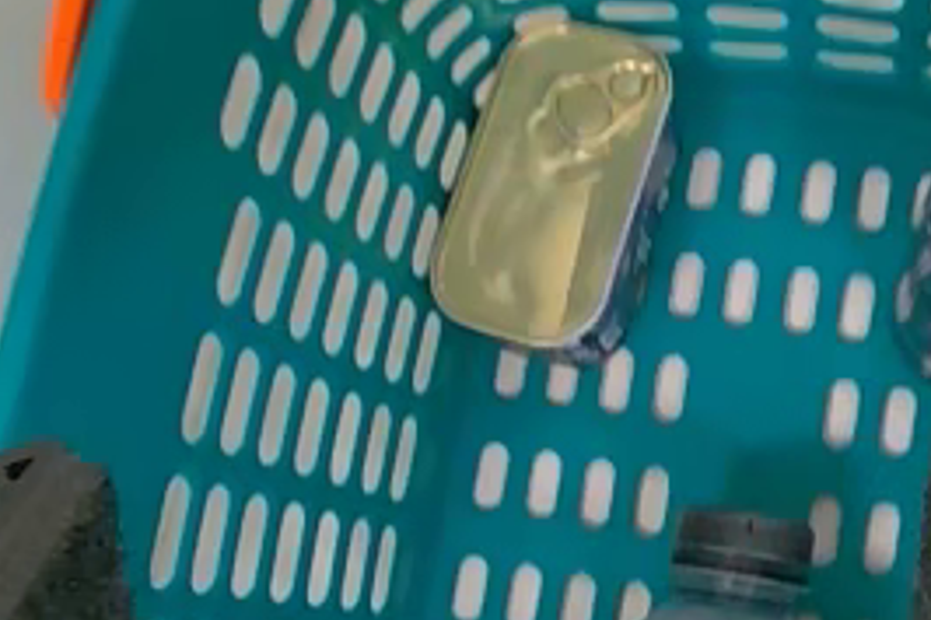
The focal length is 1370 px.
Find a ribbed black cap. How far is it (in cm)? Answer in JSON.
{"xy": [719, 537], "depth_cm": 38.0}
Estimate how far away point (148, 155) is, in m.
0.287
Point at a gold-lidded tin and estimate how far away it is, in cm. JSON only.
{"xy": [568, 166], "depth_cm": 41.5}
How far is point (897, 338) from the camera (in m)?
0.428
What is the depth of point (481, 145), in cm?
42.1
